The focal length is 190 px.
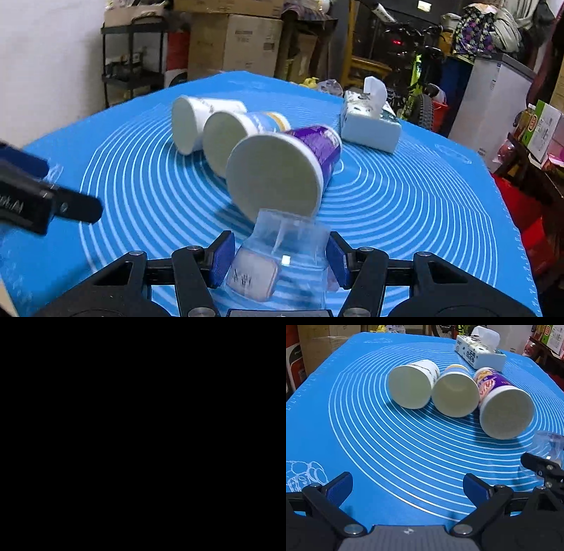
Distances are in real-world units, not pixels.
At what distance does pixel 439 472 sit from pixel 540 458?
113 millimetres

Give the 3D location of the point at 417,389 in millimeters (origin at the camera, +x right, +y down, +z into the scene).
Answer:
(-11, -70, 259)

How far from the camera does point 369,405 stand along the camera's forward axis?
0.918 ft

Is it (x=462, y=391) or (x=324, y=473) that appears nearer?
(x=324, y=473)

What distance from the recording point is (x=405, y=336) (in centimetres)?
56.3

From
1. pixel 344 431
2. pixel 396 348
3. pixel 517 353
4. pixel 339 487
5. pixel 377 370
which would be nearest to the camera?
pixel 339 487

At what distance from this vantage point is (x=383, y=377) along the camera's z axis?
1.136 feet

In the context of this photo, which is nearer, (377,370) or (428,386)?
(428,386)

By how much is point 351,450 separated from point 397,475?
65mm

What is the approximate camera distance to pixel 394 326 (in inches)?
64.50

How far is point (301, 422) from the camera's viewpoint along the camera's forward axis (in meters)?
0.23

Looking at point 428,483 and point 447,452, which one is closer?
point 428,483

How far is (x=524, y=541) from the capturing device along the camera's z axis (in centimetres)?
5.0

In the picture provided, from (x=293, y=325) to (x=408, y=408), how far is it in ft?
3.46

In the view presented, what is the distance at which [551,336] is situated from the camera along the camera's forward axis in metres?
0.86

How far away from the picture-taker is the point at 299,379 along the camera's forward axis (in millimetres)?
972

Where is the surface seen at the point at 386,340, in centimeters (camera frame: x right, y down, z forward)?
(-11.7, -30.7, 51.9)

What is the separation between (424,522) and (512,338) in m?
1.63

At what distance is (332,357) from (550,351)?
1.17 meters

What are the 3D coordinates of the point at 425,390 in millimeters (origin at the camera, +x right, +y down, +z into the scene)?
(2, -66, 257)

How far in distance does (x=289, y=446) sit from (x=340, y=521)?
20.3 centimetres

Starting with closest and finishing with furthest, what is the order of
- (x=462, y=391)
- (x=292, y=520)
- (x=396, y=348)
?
(x=292, y=520) < (x=462, y=391) < (x=396, y=348)

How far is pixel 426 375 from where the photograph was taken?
244 mm
